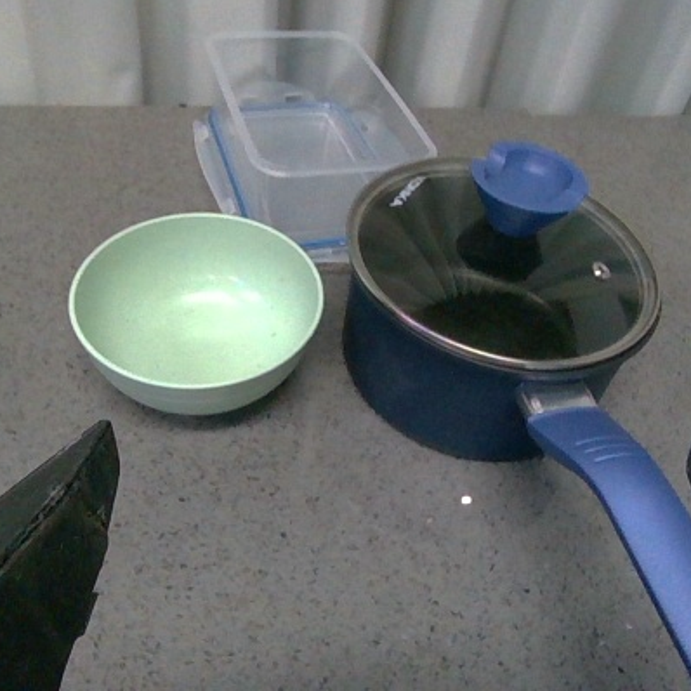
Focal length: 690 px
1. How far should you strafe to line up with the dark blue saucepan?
0.058 m to the right
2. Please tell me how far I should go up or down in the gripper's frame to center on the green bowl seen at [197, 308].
0.156 m down
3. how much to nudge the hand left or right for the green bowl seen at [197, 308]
0.093 m to the left
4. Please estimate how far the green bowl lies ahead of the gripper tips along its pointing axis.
0.283 m
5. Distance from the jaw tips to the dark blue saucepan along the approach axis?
0.186 m
